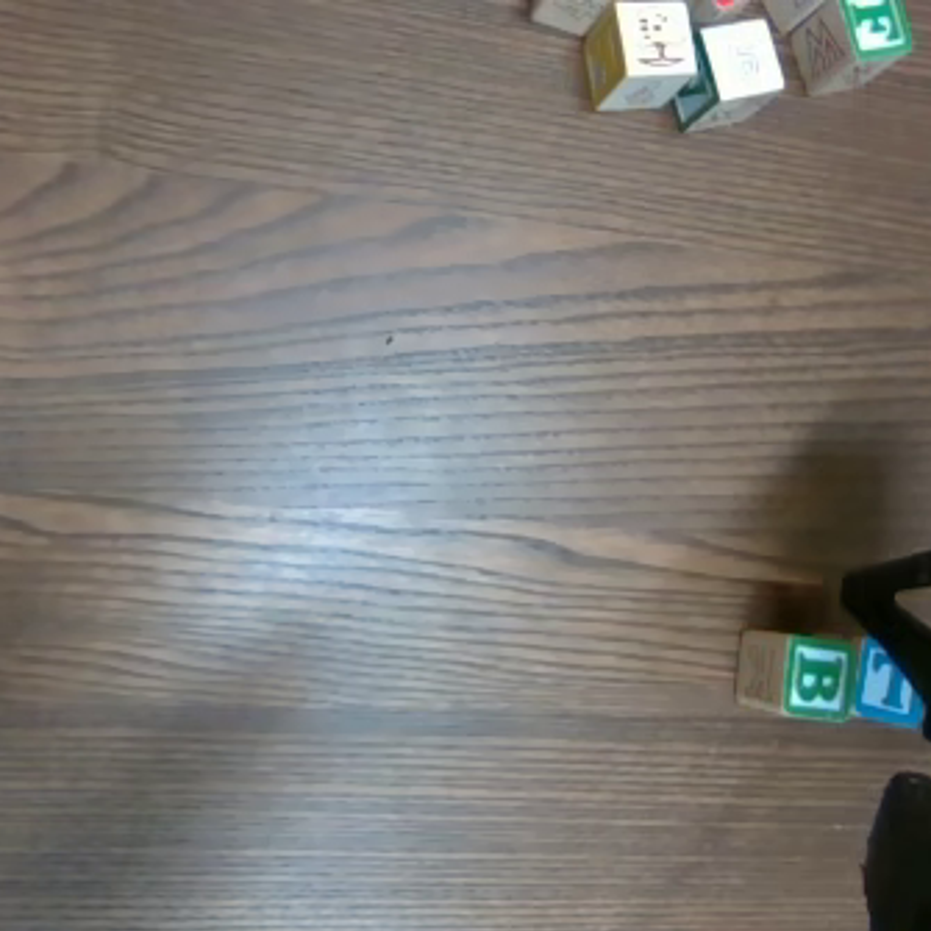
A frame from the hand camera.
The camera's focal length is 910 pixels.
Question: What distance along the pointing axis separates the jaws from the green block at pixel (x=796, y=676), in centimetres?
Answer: 20.7 cm forward.

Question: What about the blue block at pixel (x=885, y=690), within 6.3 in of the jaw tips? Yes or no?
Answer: no

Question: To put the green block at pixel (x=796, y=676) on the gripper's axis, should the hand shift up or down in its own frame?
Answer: Down.

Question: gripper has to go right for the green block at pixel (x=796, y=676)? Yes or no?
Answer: yes

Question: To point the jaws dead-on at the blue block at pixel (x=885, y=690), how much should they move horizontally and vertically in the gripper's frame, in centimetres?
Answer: 19.2 cm right, 14.2 cm down.

